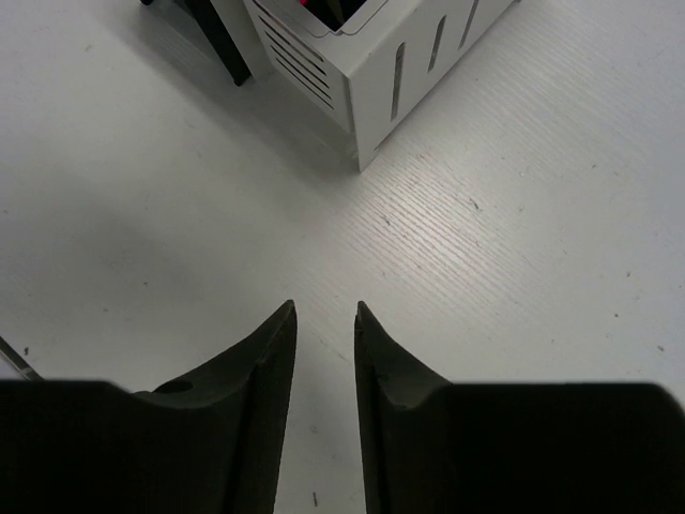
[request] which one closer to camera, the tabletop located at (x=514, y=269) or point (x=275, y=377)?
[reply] point (x=275, y=377)
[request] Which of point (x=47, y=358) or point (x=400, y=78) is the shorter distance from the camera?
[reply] point (x=400, y=78)
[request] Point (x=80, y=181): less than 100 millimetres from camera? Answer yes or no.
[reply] no
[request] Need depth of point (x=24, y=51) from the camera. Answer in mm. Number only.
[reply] 321
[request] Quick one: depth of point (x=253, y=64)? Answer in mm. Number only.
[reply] 290
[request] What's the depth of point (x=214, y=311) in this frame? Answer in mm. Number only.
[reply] 295
